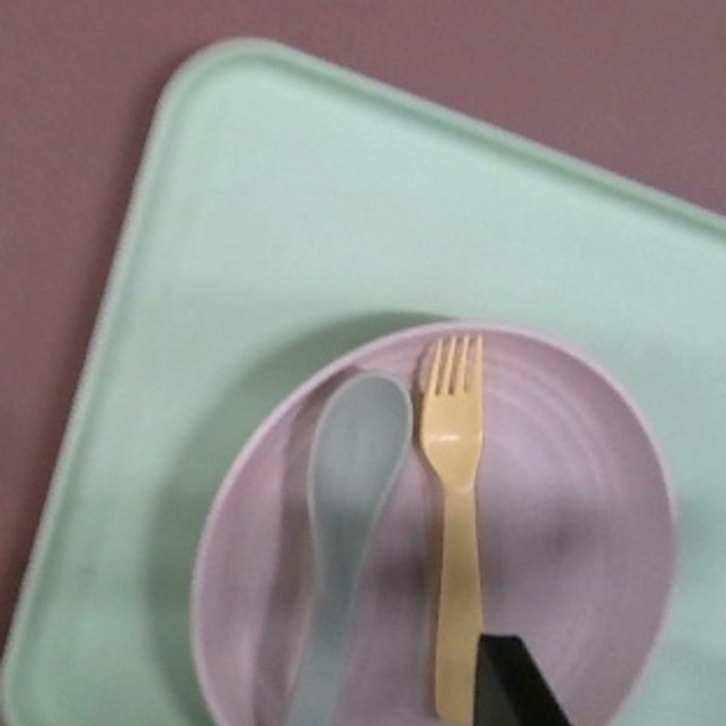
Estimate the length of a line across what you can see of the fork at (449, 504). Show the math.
Real span: about 14.8 cm
Edge pixels: (449, 339), (449, 720)
Span in the image = 720 - 339 = 381 px
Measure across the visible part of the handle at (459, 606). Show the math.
Real span: about 9.2 cm
Edge pixels: (454, 721), (466, 487)
Span in the image = sqrt((466 - 454)^2 + (721 - 487)^2) = 234 px
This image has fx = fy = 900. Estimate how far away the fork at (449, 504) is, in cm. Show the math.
Distance from the camera = focal length * real span / span in the image = 900 * 14.8 / 381 = 35.0 cm
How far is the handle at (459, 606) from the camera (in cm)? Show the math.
Distance from the camera = focal length * real span / span in the image = 900 * 9.2 / 234 = 35.4 cm
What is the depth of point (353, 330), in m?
0.335
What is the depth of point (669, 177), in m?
0.368
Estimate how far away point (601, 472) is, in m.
0.360
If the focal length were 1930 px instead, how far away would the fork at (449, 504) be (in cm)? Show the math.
Distance from the camera = focal length * real span / span in the image = 1930 * 14.8 / 381 = 75.0 cm
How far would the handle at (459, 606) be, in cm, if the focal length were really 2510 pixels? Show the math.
Distance from the camera = focal length * real span / span in the image = 2510 * 9.2 / 234 = 98.7 cm
